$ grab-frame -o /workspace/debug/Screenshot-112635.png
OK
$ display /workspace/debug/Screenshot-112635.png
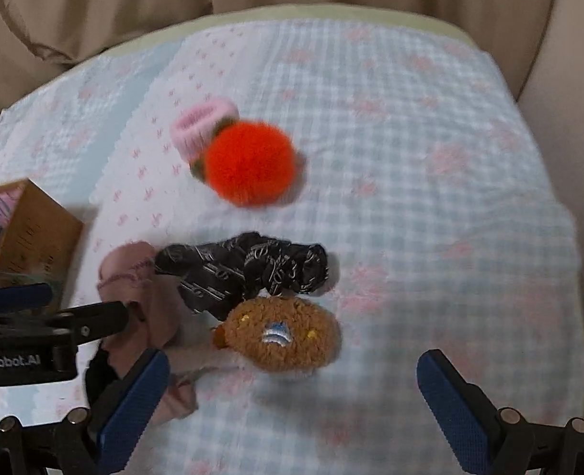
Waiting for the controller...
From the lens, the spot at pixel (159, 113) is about 341 mm away.
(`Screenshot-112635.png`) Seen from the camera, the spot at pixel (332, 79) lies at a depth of 321 mm.
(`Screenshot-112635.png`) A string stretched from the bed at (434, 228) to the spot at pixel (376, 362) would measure 115 mm.
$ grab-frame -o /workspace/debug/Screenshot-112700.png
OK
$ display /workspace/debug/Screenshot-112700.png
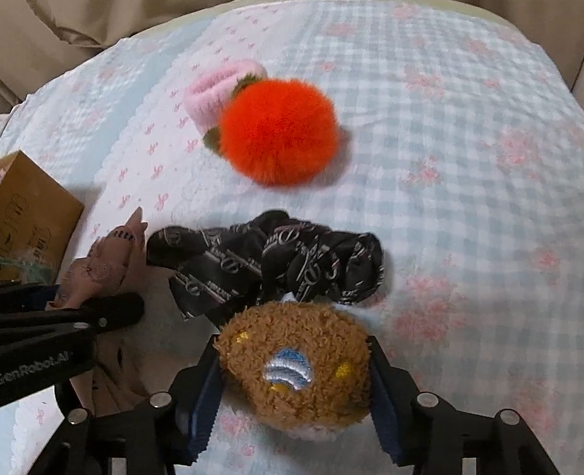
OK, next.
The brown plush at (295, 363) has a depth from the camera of 93 mm.
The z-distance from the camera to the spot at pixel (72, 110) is 390 mm.
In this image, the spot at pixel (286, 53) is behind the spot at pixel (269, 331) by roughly 182 mm.
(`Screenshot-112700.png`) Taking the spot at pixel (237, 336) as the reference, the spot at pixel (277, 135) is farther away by 54 mm.
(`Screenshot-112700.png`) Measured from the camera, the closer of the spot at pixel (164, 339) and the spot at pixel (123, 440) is the spot at pixel (123, 440).
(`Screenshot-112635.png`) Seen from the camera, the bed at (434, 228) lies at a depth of 217 mm.
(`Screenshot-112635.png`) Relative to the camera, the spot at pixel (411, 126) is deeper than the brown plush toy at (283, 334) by 106 mm.
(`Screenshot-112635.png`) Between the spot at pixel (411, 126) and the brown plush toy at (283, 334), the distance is 240 mm.
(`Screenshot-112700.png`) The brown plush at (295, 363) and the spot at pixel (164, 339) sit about 107 mm from each other.
